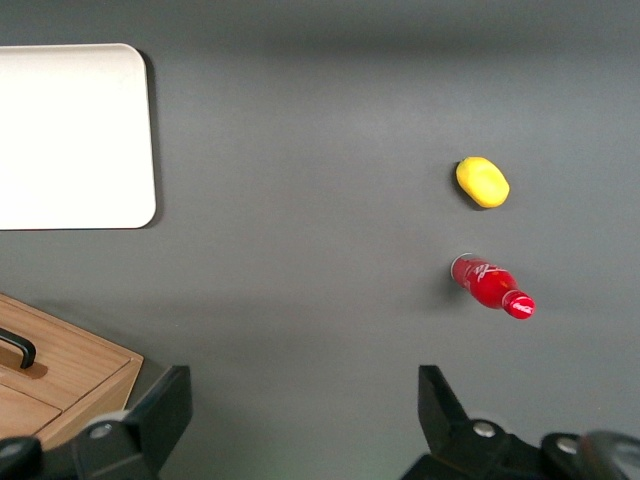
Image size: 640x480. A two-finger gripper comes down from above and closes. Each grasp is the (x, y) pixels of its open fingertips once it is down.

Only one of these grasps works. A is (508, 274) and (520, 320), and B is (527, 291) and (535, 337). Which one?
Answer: A

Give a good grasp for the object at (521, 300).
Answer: [[496, 317], [522, 280]]

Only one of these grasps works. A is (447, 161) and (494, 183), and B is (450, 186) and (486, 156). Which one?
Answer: B

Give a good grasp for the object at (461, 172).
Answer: [[474, 210], [480, 154]]

